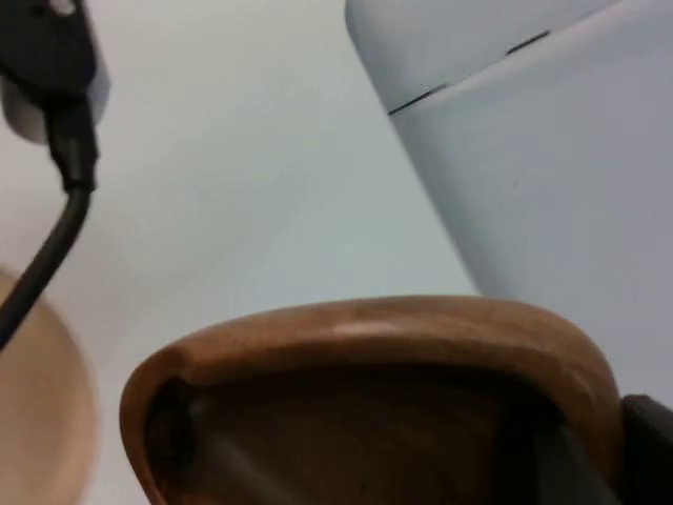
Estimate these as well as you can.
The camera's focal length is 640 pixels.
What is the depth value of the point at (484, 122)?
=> 59.9 centimeters
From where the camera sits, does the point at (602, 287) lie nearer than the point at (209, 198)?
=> no
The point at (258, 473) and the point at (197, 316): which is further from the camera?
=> the point at (197, 316)
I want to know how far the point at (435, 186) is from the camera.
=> 67.1 centimeters
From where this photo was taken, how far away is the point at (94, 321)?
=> 42.4 centimeters
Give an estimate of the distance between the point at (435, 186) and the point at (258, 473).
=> 56.4 centimeters
